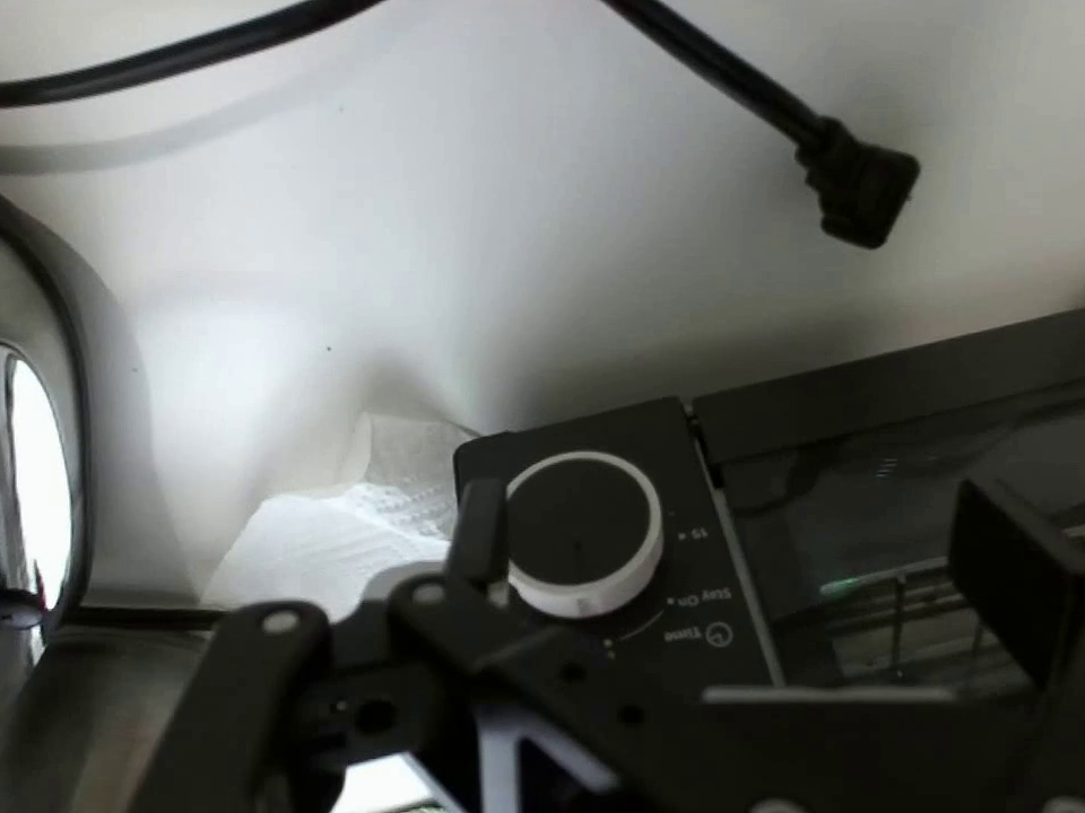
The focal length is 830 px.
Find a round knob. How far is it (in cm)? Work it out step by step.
Pixel: (584, 506)
Edges: (583, 450), (587, 616)
Span in the image = √((587 - 583)² + (616 - 450)²) = 166 px
Physical span ≈ 4.1 cm
Depth = focal length · physical span / span in the image = 830 · 4.1 / 166 = 20.5 cm
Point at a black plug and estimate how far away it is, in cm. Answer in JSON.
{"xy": [860, 173], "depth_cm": 20.1}
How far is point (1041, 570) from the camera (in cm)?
13.0
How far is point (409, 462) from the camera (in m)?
0.256
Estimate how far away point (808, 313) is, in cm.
26.3
